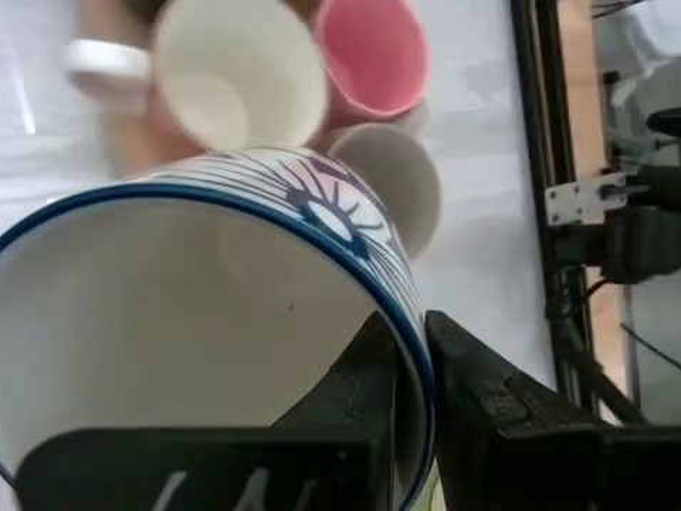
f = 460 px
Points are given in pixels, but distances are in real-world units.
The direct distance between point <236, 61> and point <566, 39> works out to 22.5 in.
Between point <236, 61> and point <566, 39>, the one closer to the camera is point <236, 61>.
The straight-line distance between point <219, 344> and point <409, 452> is 3.5 in.
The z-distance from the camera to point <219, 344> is 6.1 in.
